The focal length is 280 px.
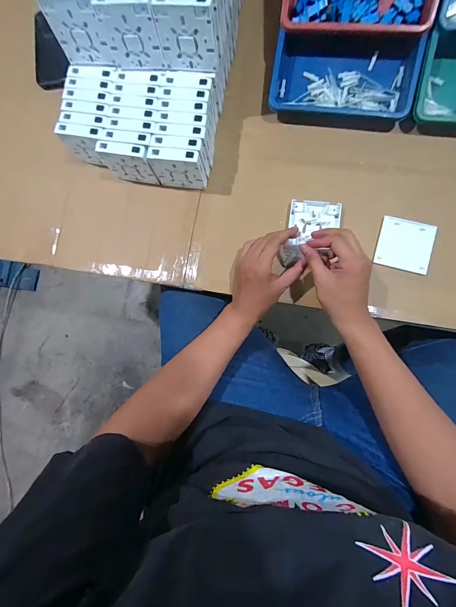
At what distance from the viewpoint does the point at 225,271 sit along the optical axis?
0.519 meters

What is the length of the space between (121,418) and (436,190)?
616mm

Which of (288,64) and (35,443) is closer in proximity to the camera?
(288,64)

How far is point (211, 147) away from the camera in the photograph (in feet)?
1.730

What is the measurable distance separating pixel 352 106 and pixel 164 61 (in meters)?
0.330

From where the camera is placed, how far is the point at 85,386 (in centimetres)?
125.9

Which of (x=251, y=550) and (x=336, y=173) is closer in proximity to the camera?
(x=251, y=550)

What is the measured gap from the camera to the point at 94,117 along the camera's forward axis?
0.479 meters

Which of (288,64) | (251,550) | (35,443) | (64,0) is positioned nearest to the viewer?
(251,550)

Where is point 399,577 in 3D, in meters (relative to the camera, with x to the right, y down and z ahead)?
(0.125, 0.200, 0.206)

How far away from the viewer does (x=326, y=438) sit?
0.384 metres

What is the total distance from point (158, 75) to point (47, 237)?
14.39 inches

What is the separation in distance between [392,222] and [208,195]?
332 mm

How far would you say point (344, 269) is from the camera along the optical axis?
38.8cm

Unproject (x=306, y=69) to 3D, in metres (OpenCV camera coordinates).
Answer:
(0.144, -0.426, 0.514)

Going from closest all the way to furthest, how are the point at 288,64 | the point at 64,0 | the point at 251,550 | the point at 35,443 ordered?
the point at 251,550
the point at 64,0
the point at 288,64
the point at 35,443

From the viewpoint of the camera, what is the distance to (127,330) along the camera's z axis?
1296mm

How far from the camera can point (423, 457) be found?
342mm

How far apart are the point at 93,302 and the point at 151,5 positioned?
1.156 metres

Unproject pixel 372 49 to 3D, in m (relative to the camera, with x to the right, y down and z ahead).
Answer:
(0.250, -0.438, 0.487)

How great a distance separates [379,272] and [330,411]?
31.8 cm

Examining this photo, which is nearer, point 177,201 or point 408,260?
point 408,260

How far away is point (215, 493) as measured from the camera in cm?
29.0
